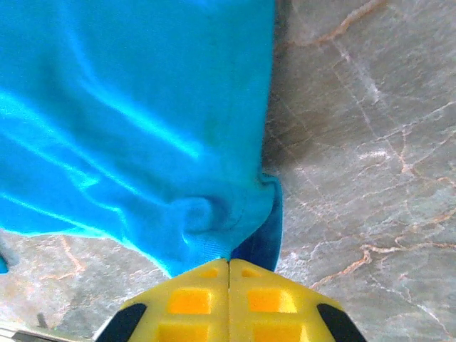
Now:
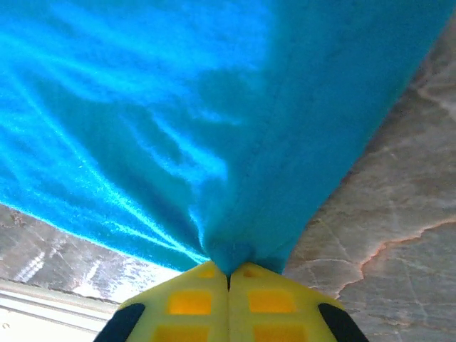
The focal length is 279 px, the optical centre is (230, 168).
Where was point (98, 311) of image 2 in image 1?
out of view
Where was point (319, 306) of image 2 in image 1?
on the gripper
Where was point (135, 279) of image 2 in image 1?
out of view
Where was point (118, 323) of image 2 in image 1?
on the gripper
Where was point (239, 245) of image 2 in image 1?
moved
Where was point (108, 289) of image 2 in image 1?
out of view
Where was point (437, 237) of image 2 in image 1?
out of view
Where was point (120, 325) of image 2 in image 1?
on the gripper
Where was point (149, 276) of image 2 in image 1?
out of view
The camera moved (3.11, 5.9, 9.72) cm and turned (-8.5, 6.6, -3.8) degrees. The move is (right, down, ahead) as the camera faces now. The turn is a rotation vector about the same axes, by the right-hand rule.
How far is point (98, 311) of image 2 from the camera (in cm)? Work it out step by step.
Match in image 1: out of view, so can't triangulate
Estimated depth ≈ 17.6 cm
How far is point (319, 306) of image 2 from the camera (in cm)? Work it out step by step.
Match in image 1: it moves with the camera, so can't triangulate
Estimated depth ≈ 6.2 cm
